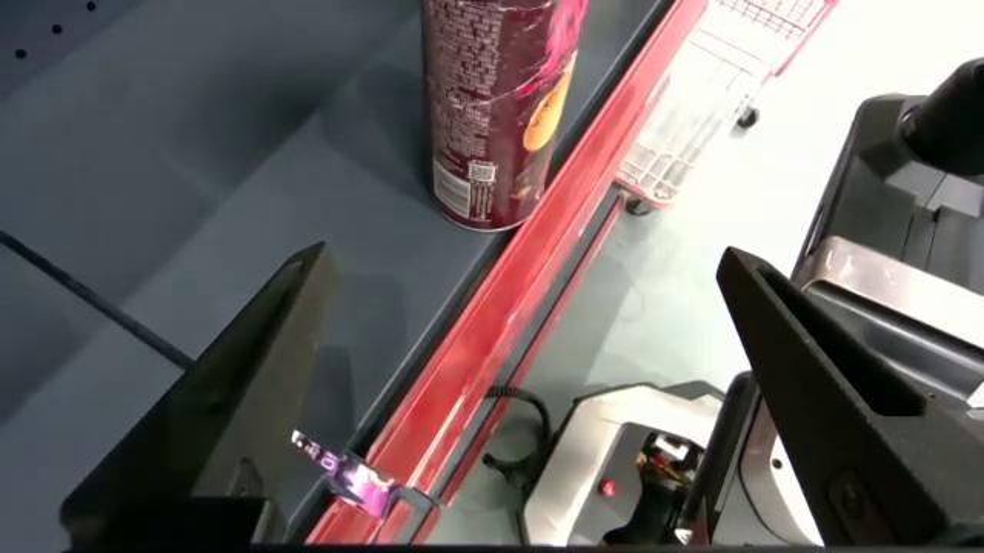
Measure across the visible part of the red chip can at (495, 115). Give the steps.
Actual span ≈ 5.7 cm
Endpoints: (429, 115), (560, 115)
Apparent span = 560 − 429 = 131 px
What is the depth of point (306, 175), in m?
0.29
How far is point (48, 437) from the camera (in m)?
0.23
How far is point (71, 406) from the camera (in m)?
0.23
